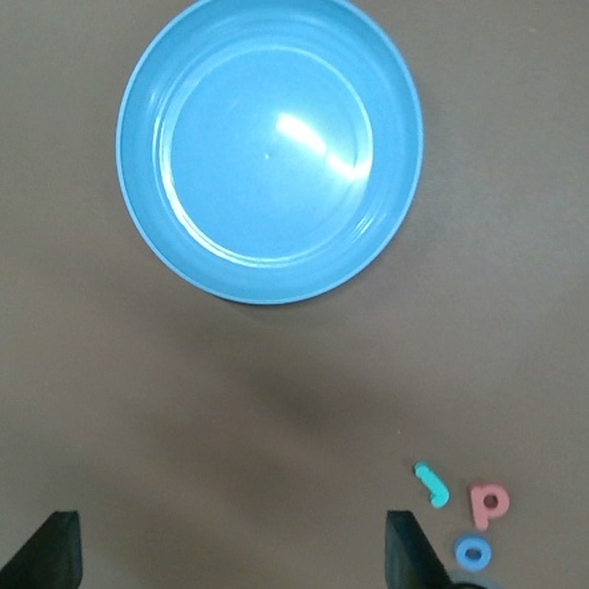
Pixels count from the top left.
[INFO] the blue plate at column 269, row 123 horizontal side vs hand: right
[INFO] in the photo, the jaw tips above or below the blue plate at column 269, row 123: below
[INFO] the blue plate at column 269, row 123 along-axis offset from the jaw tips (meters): 0.20
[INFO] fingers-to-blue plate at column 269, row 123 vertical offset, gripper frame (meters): 0.18 up
